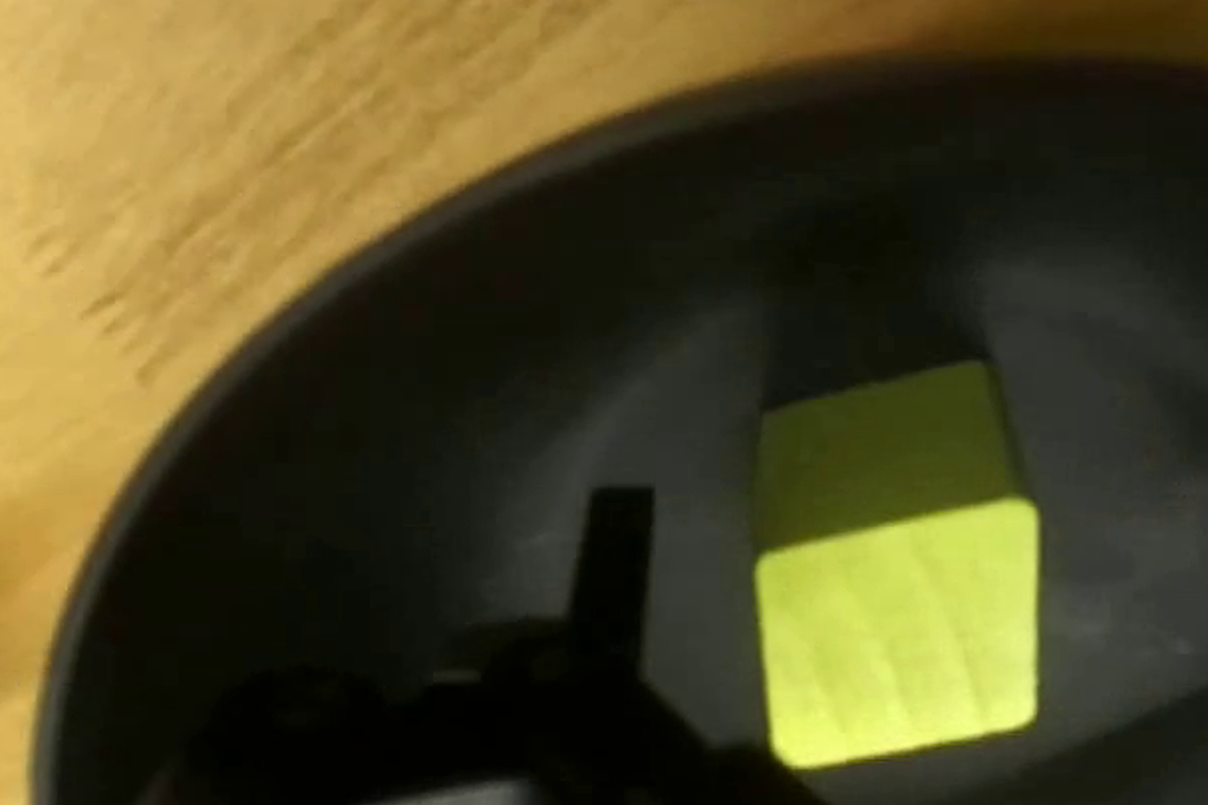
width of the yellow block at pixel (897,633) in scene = 28 mm
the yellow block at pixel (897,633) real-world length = 42 mm
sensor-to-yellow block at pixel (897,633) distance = 146 mm
